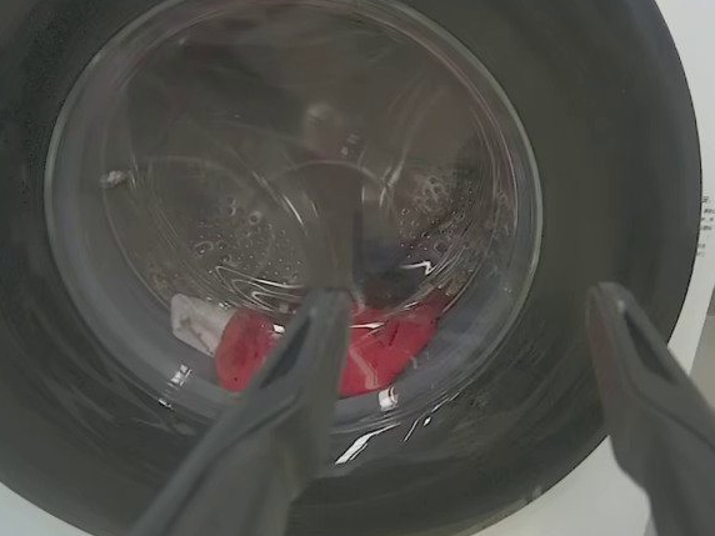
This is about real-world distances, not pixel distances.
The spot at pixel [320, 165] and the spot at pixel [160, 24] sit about fourteen centimetres from each other.
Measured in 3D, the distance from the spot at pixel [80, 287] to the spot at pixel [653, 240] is thirty-four centimetres.
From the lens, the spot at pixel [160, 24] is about thirty-three centimetres away.
